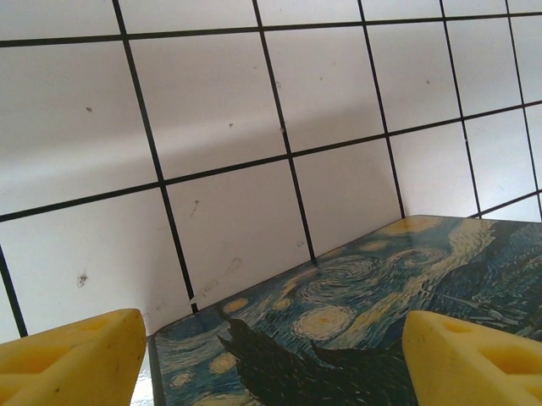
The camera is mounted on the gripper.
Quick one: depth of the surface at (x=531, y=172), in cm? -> 37.8 centimeters from the camera.
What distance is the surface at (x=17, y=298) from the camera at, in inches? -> 7.8 inches from the camera.
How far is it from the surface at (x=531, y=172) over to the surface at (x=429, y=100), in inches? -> approx 6.6 inches
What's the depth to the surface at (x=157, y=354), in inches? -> Around 7.6 inches.
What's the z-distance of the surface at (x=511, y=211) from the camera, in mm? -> It's roughly 366 millimeters from the lens.
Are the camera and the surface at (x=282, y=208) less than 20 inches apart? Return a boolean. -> True
